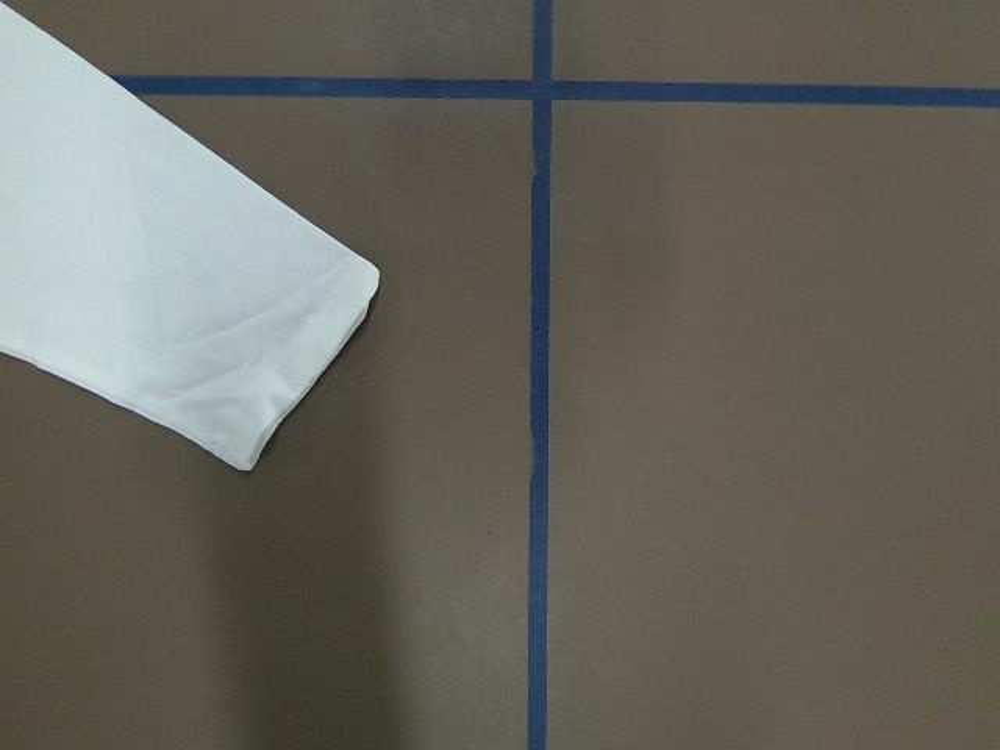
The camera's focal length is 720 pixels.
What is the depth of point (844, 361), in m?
0.386
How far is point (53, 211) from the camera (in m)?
0.371
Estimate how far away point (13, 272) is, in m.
0.370
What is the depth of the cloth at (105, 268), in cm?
37.1
